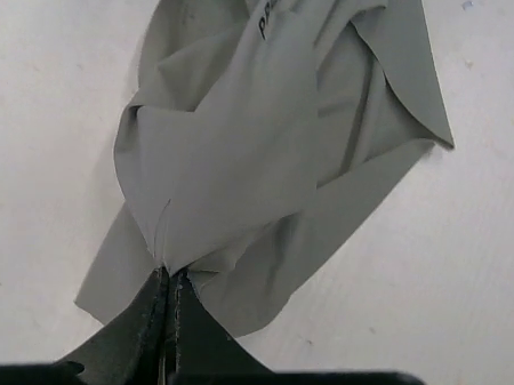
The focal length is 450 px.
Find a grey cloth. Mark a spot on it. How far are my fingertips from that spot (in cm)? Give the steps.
Where the fingertips would meet: at (173, 276), depth ~ 14.8 cm
Grey cloth: at (286, 104), depth ~ 18.7 cm
Forward = object depth - fingertip depth = 18.7 - 14.8 = 3.9 cm
Right of the fingertips ~ 4.5 cm
Down from the fingertips ~ -6.6 cm
Straight-line distance = sqrt(forward**2 + right**2 + down**2) = sqrt(3.9**2 + 4.5**2 + (-6.6)**2) = 8.9 cm
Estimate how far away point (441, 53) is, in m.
0.229
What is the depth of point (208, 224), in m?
0.163
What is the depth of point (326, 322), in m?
0.222
